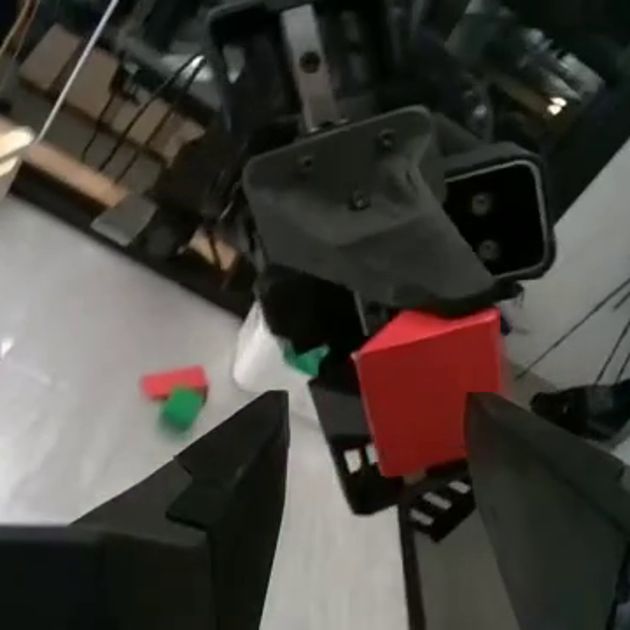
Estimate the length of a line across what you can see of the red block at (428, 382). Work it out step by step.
Actual size: about 3.2 cm
Opposite edges: (427, 315), (431, 465)
Apparent size = sqrt((431 - 427)^2 + (465 - 315)^2) = 150 px
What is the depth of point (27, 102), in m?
2.751
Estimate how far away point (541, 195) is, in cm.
20.4
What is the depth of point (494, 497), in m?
0.091
